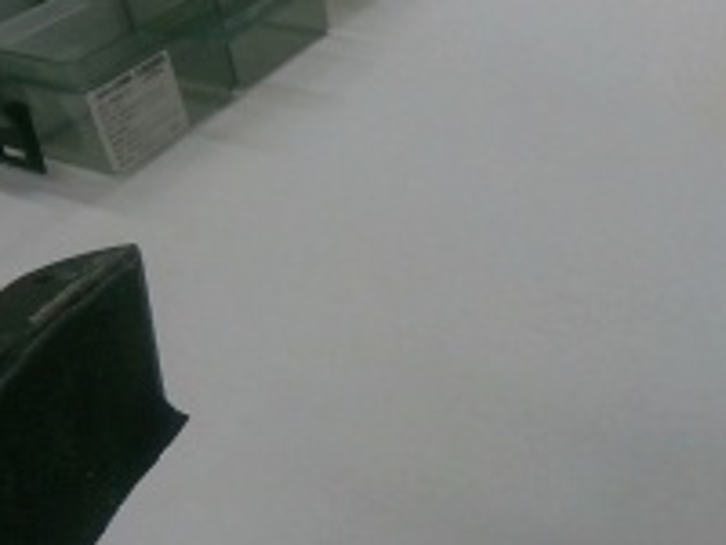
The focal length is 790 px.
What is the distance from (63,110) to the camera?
0.866ft

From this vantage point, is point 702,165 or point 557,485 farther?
point 702,165

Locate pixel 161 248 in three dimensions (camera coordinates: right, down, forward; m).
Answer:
(-0.059, -0.007, 0.248)

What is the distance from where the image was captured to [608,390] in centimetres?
17.9

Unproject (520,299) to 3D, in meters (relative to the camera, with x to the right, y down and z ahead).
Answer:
(0.042, 0.007, 0.206)

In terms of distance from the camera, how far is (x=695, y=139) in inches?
9.91

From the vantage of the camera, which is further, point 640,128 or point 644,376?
point 640,128

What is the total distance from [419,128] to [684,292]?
0.12 m

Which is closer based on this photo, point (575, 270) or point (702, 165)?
point (575, 270)

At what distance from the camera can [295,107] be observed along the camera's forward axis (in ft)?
1.00

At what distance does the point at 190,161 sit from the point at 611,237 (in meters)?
0.15

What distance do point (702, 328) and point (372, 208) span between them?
0.11 meters

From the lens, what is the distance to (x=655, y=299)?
198 mm

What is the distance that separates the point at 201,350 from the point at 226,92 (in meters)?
0.13

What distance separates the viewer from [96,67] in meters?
0.26

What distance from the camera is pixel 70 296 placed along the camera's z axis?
7.8 centimetres

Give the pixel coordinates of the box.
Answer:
(49,5)

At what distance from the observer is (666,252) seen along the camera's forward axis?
8.33 inches
